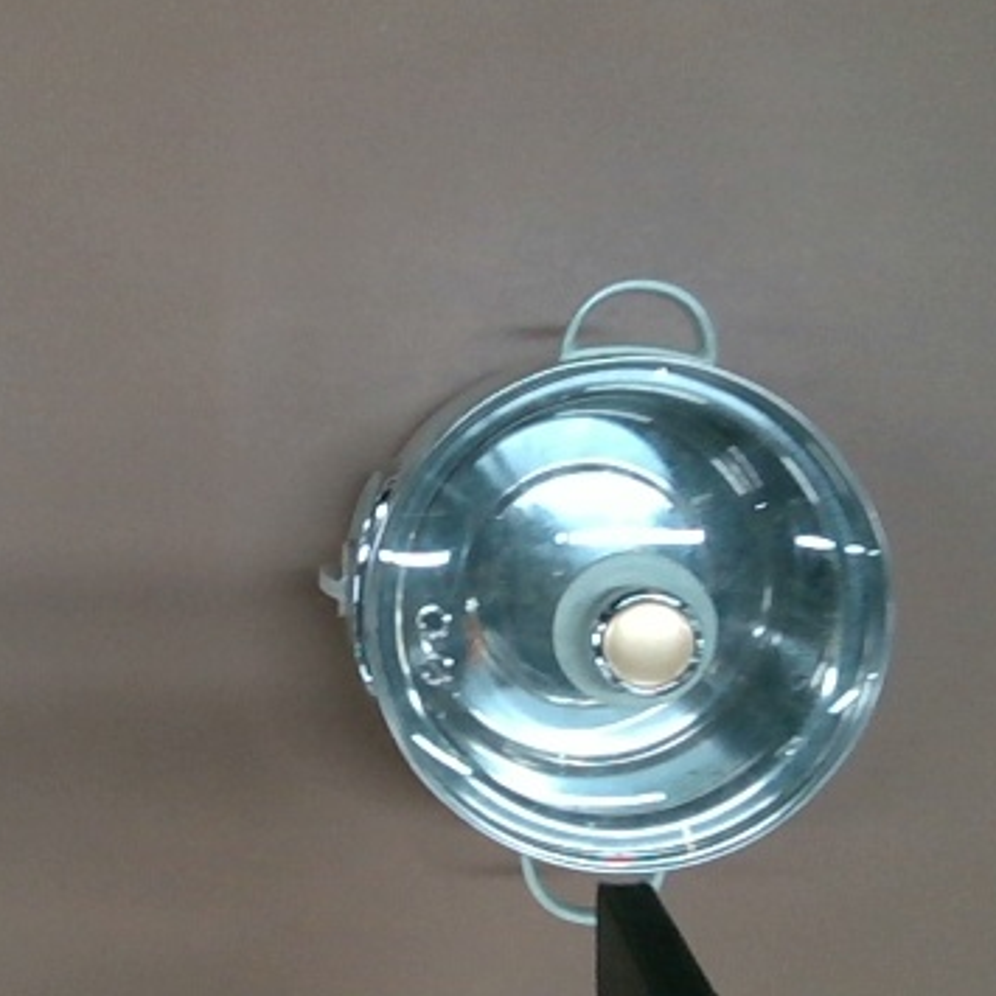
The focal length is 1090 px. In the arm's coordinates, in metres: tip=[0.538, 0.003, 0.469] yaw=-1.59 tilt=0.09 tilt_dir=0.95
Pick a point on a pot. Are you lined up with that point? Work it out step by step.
Pot: pixel (638, 646)
Where the gripper would land: (375, 586)
Gap right in the image ≈ 0.111 m
Gap up in the image ≈ -0.017 m
Image right, in the arm's axes = (cos(yaw), sin(yaw)) = (cos(-1.59), sin(-1.59)) = (-0.019, -1.000)
Image up, in the arm's axes = (-sin(yaw), cos(yaw)) = (1.000, -0.019)
Move = gap right × image right + gap up × image up = 0.111 × (-0.019, -1.000) + (-0.017) × (1.000, -0.019) = (-0.019, -0.111) m
Goal = tip + move = (0.538, 0.003) + (-0.019, -0.111) = (0.519, -0.108) m
Distance to move = √((-0.019)² + (-0.111)²) = 0.113 m
Lined up (within 0.02 m)? 0.113 ≥ 0.02, so no
